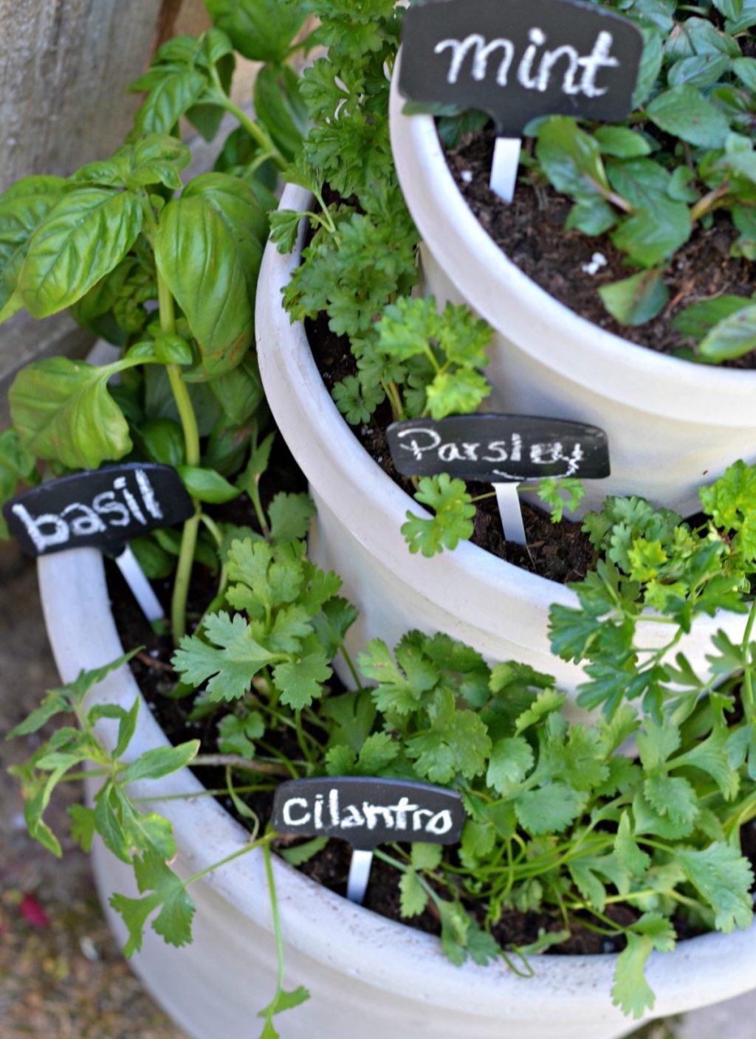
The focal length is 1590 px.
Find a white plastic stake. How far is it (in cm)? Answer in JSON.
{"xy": [139, 585], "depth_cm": 73.1}
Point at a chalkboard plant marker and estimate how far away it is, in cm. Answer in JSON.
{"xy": [500, 454], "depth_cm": 55.8}
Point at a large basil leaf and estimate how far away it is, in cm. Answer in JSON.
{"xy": [213, 265], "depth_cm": 61.1}
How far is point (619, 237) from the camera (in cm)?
51.9
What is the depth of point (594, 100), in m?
0.52
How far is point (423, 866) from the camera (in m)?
0.64
